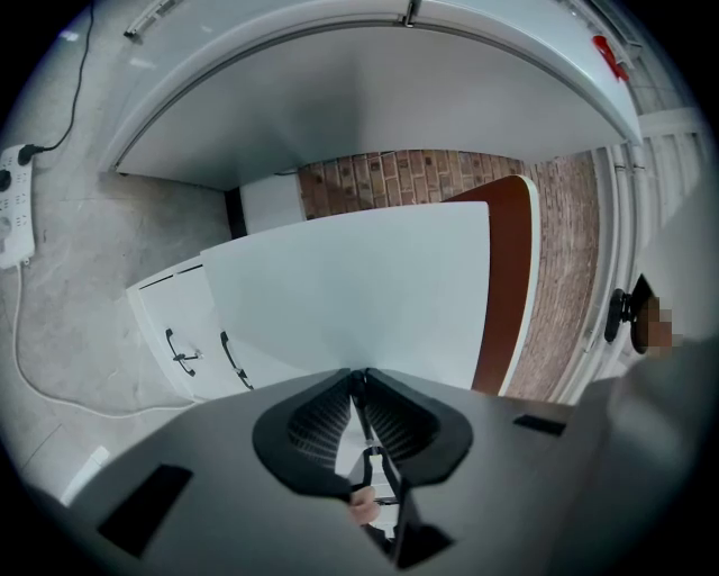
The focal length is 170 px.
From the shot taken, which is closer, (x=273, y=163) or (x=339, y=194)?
(x=273, y=163)

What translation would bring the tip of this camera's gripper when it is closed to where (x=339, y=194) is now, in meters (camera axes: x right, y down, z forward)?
(-0.090, -0.446, 0.557)

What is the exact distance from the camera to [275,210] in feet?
2.205

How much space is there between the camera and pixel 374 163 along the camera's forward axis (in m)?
0.624

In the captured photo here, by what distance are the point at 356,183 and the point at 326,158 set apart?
162mm

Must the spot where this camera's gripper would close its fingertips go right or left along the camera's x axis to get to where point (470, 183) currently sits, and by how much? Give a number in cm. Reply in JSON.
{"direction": "right", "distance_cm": 49.9}

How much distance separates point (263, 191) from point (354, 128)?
0.495 metres

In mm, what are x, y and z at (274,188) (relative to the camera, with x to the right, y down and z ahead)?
(-373, -433, 644)

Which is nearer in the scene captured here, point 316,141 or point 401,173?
point 316,141

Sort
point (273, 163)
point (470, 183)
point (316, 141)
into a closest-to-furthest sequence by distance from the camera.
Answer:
point (316, 141) → point (273, 163) → point (470, 183)

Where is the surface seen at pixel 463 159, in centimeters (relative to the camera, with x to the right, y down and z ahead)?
(47.4, -58.0, 59.3)

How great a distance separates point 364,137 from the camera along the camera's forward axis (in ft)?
1.451

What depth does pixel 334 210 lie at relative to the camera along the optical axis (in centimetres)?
69.0

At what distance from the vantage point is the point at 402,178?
63.8 cm

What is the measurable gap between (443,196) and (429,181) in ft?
0.286

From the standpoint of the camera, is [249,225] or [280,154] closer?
[280,154]

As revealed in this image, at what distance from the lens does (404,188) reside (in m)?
0.650

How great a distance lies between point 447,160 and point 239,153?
2.643ft

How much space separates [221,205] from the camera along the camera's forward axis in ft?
1.997

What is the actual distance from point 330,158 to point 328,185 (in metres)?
0.115

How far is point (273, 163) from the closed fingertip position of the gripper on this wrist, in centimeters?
72.7

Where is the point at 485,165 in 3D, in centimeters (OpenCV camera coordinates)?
(60.0, -57.1, 59.1)

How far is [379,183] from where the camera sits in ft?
2.131

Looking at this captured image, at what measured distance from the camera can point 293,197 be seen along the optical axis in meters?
0.657

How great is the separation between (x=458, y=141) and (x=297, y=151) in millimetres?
577

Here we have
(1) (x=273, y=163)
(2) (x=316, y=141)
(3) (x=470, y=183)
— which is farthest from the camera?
(3) (x=470, y=183)
